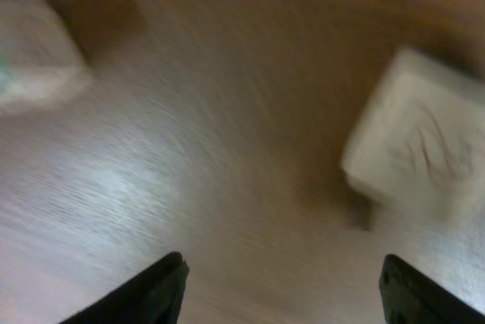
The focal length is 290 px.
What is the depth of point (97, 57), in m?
0.114
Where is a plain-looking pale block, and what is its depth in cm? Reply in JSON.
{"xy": [446, 136], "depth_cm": 9.1}
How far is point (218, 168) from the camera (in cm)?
11.6
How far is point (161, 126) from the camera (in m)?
0.117
